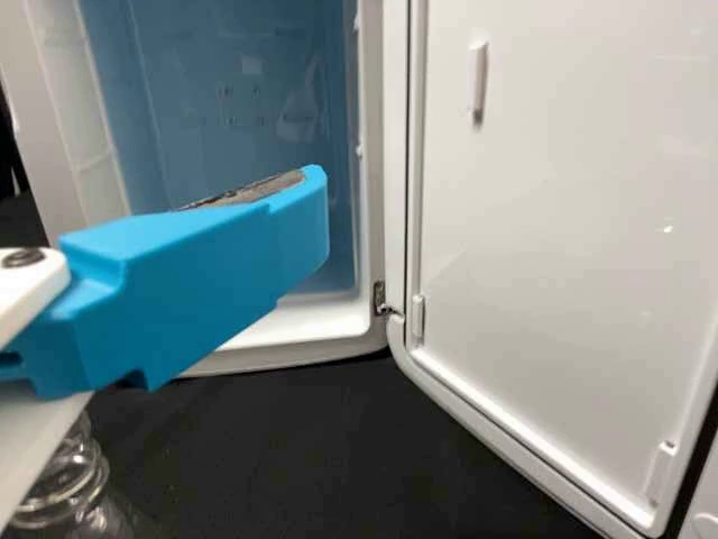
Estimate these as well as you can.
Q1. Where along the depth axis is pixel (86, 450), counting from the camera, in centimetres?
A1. 20.1 centimetres.

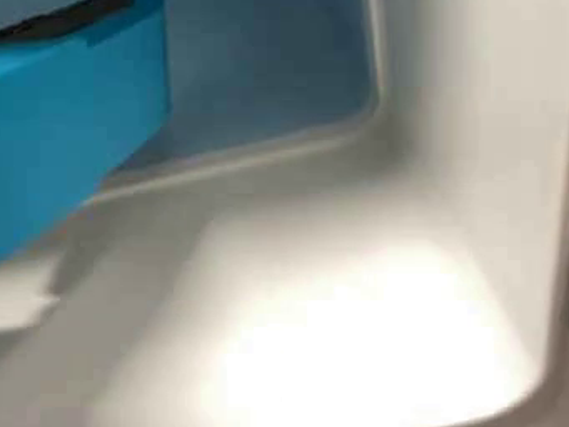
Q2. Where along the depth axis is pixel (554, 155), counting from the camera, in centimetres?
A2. 9.7 centimetres.

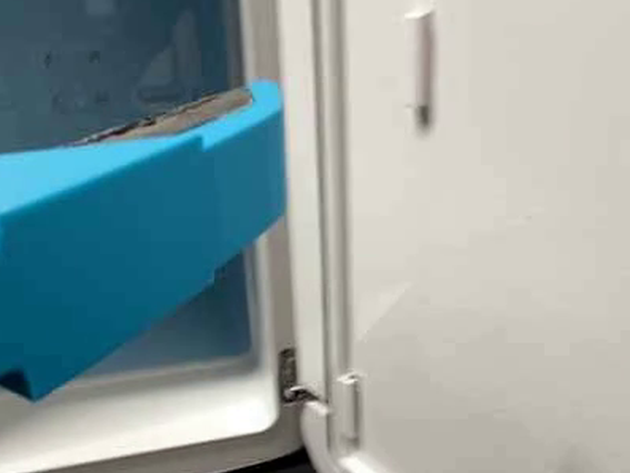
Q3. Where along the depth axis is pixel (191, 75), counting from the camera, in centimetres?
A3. 52.4 centimetres.

